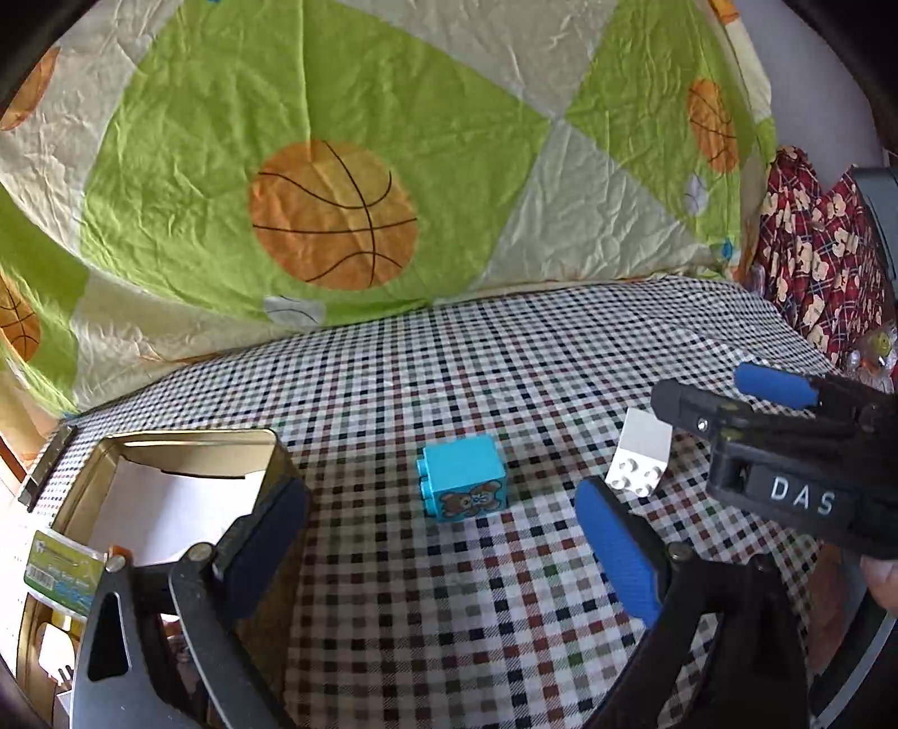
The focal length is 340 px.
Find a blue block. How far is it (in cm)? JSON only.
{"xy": [463, 474], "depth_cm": 16.5}
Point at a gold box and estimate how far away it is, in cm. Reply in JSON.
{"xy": [223, 454], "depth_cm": 19.0}
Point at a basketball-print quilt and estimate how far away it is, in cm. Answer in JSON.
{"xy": [219, 175], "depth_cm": 22.0}
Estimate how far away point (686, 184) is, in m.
0.32
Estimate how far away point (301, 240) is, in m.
0.28
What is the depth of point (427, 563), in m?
0.16
